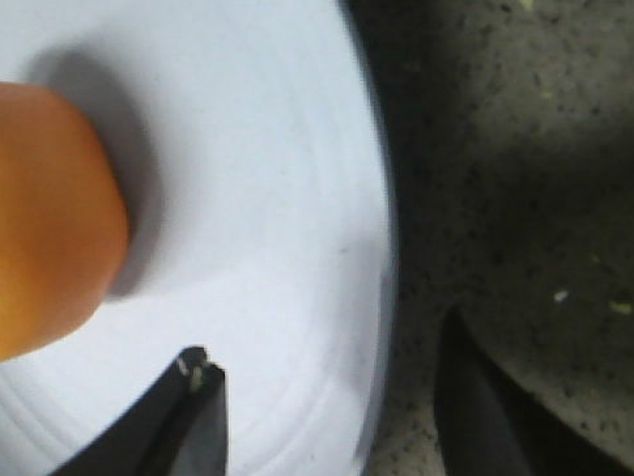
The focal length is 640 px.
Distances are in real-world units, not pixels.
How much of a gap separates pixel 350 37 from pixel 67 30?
111 millimetres

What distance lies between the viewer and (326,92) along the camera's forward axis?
13.5cm

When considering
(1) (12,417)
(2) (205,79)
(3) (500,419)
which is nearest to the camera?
(3) (500,419)

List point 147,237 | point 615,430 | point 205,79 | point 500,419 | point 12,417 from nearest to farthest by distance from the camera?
point 500,419, point 615,430, point 205,79, point 147,237, point 12,417

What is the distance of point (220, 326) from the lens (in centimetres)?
18.0

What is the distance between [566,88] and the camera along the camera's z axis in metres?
0.123

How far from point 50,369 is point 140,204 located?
0.084 metres

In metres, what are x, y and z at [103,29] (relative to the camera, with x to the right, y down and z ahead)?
(-0.060, -0.058, 0.179)

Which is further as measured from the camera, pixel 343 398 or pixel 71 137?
pixel 71 137

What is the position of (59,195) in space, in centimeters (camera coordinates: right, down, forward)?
(-6.3, -1.0, 15.6)

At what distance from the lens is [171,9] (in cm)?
16.3

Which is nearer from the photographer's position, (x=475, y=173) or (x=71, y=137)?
(x=475, y=173)

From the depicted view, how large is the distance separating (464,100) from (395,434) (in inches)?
3.22

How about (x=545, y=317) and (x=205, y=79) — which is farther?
(x=205, y=79)

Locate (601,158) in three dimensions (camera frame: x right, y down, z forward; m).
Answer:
(0.054, -0.015, 0.122)

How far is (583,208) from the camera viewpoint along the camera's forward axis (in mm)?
126

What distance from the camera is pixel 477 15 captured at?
5.05 inches

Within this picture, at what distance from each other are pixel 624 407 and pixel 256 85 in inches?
4.15

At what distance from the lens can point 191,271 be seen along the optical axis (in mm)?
181

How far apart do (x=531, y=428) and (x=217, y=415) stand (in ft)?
0.139

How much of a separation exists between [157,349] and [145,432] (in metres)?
0.115

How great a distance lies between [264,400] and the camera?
175 millimetres

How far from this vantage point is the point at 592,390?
13.2 cm
